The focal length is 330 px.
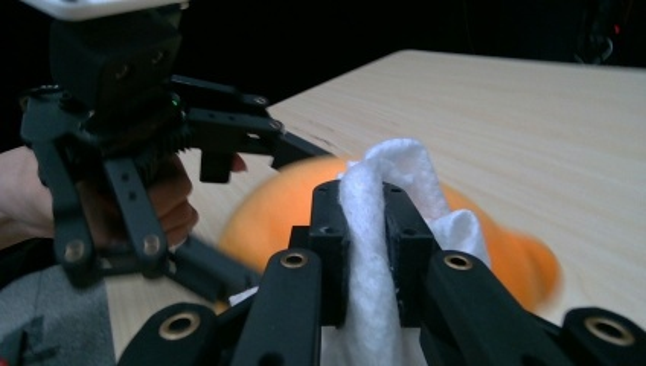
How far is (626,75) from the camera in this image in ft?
1.28

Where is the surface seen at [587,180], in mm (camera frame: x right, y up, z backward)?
(211, 3, -260)

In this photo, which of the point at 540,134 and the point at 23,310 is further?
the point at 23,310

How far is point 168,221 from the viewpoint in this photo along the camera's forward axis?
18.4 cm

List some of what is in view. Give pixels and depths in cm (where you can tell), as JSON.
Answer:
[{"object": "folded white wipe", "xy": [399, 173], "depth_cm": 12.3}, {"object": "toy", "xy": [262, 209]}]

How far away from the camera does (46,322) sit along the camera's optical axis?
3.892 feet

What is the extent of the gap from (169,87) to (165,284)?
0.539 ft

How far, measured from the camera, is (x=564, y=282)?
0.640 feet

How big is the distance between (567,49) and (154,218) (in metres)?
1.72

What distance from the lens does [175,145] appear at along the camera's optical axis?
6.60 inches

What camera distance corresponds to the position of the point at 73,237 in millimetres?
112

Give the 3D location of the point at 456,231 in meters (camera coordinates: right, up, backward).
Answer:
(0.039, -0.014, -0.095)

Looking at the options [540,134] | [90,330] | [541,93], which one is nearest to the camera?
[540,134]

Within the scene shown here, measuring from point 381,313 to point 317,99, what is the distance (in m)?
0.49

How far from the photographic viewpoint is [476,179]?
29.1 cm

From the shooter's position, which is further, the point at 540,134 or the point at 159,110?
the point at 540,134

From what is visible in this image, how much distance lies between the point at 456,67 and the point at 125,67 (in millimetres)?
510

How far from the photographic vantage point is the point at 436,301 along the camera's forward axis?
0.208 ft
